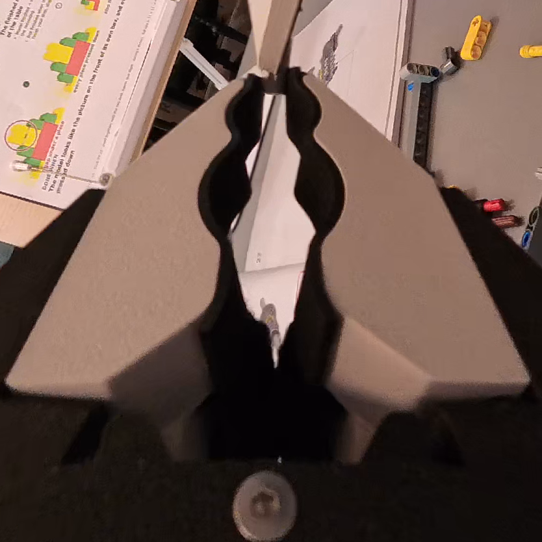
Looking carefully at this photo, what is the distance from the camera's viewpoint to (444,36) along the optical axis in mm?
287

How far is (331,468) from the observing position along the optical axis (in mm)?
59

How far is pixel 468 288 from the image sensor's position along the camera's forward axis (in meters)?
0.080

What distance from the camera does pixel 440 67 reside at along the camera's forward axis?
27.2cm
